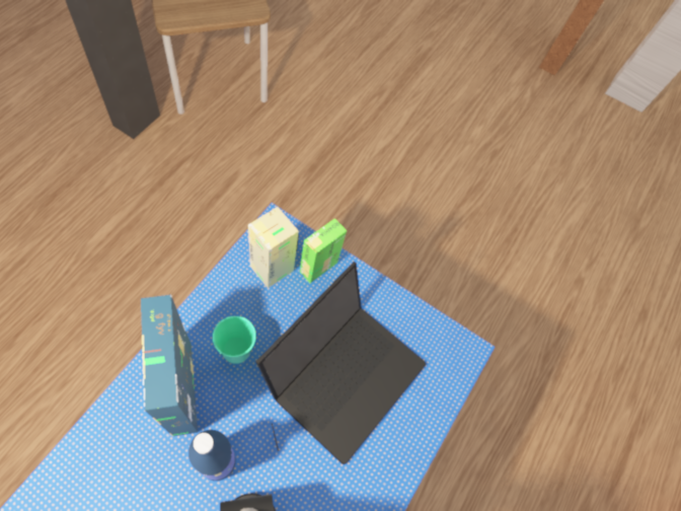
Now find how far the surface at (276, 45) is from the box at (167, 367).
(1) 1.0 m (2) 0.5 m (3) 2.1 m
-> (3) 2.1 m
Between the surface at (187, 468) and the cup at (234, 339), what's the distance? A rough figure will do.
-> 0.3 m
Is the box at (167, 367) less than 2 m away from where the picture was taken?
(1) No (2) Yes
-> (2) Yes
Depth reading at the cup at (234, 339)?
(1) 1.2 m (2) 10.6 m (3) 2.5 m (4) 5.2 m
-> (1) 1.2 m
